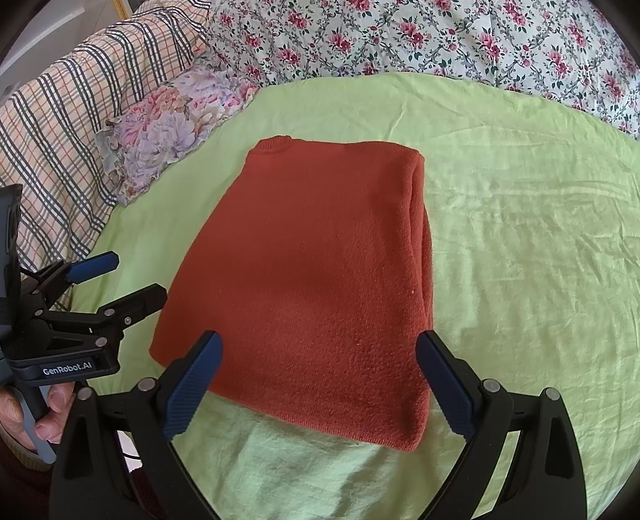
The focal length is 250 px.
Looking through the camera, point (x=251, y=443) is about 148 mm away.
The camera sees point (x=511, y=367) at a depth of 130 mm.
Between point (x=448, y=379) and point (x=275, y=402), the lens is nearest to point (x=448, y=379).
In camera coordinates, point (x=396, y=378) has a depth of 132 mm.
The distance from point (x=396, y=378) to point (x=269, y=318) is 94 mm.
